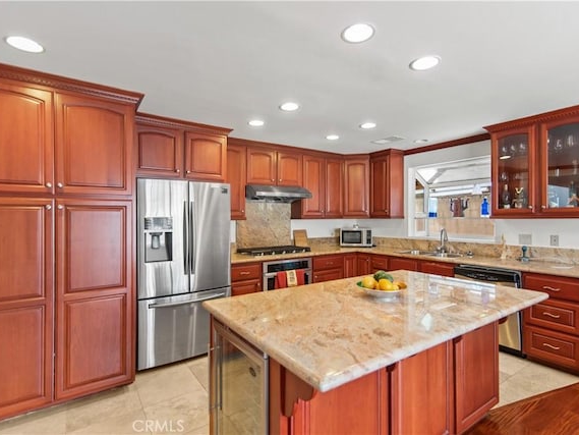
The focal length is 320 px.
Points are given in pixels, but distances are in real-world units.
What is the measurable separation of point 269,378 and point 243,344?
8.9 inches

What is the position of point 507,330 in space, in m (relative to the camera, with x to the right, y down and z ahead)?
(2.17, 1.12, 3.16)

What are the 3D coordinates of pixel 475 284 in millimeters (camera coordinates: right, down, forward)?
(1295, 466, 2217)

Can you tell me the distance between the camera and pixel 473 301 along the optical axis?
1.80 meters

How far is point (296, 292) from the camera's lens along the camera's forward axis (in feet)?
6.78

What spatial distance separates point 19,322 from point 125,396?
949 mm

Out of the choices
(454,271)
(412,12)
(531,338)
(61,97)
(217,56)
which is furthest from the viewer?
(454,271)

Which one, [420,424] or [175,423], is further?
[175,423]

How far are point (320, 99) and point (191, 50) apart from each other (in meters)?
1.13

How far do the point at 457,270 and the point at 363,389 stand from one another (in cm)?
261

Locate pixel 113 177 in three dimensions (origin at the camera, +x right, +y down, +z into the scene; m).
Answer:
(-1.36, -0.31, 2.52)

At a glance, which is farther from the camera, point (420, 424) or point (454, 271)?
point (454, 271)

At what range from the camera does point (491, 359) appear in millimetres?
2074

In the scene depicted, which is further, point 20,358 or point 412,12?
point 20,358

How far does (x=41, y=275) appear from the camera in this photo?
7.37ft

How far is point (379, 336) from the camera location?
1.30m

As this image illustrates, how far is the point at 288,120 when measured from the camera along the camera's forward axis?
327 centimetres

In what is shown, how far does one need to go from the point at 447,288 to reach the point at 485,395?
0.71 m

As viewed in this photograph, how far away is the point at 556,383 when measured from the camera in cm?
265

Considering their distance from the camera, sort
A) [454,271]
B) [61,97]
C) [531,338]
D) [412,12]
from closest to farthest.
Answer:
[412,12], [61,97], [531,338], [454,271]

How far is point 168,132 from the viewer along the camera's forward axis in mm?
3200

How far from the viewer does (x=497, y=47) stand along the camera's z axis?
5.99 ft

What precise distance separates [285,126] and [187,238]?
5.12 ft
